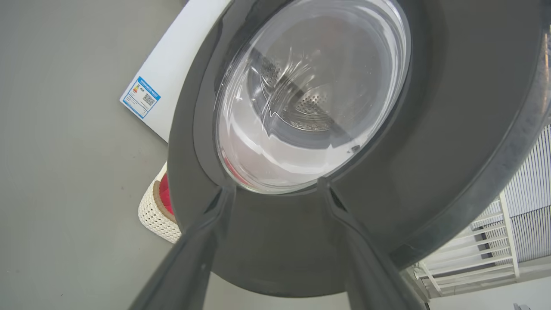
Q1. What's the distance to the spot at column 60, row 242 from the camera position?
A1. Approximately 392 mm

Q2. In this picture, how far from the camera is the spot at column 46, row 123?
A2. Approximately 456 mm

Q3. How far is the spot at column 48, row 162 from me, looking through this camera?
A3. Approximately 431 mm

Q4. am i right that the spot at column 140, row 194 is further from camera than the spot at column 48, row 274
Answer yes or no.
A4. Yes

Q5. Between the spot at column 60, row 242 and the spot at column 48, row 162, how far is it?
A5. Approximately 179 mm

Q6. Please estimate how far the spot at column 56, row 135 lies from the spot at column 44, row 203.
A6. Approximately 169 mm

